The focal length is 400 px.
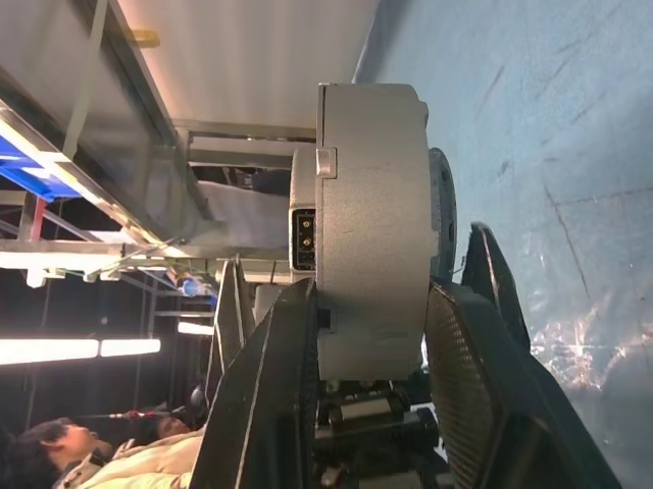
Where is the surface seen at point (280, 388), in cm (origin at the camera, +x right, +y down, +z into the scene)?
(-0.6, 2.2, 6.4)

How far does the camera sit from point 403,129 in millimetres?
96

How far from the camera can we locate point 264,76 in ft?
2.79

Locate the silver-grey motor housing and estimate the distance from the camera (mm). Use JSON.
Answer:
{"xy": [369, 230], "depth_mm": 89}

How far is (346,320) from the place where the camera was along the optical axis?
3.74 inches

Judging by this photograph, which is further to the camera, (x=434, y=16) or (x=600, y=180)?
(x=434, y=16)

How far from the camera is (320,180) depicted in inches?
3.62

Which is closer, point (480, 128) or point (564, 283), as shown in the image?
point (564, 283)

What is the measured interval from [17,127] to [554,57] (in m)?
0.47

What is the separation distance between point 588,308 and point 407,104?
0.15 metres

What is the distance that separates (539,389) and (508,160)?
23.3cm

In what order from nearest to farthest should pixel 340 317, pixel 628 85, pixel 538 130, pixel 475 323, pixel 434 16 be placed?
pixel 475 323, pixel 340 317, pixel 628 85, pixel 538 130, pixel 434 16

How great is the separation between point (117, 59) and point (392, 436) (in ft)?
2.34

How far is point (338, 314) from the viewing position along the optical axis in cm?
9.4

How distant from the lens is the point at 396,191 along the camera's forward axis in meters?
0.09

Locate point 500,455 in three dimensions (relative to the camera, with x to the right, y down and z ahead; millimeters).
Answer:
(28, 32, 62)

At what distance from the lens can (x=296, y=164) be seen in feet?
0.35

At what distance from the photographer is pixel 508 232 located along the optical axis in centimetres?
26.0
